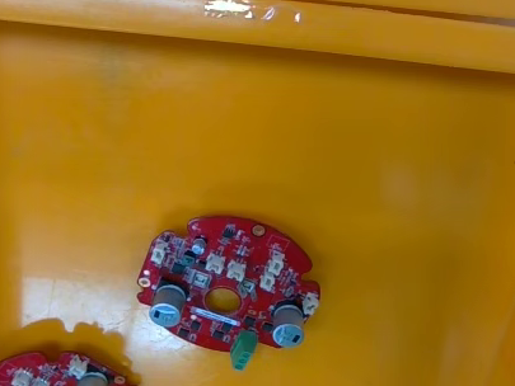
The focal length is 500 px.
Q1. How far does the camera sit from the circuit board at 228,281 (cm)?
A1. ~25.4 centimeters.

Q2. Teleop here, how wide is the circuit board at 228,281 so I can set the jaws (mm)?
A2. ~86 millimeters.

